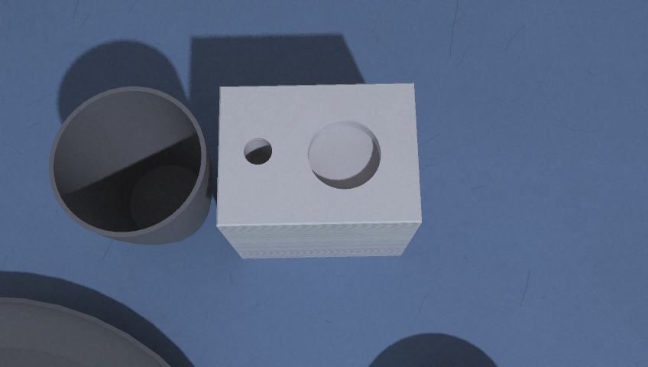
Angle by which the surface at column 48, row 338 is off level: 22 deg
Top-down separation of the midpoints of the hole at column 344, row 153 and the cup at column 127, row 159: 7.2 cm
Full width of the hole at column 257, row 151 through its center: 0.9 cm
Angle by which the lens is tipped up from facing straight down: 15 deg
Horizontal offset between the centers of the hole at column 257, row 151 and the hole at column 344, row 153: 2.8 cm
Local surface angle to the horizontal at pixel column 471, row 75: 0 deg
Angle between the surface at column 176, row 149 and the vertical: 11 deg
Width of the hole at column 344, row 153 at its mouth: 2.4 cm
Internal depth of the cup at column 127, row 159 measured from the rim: 6.0 cm
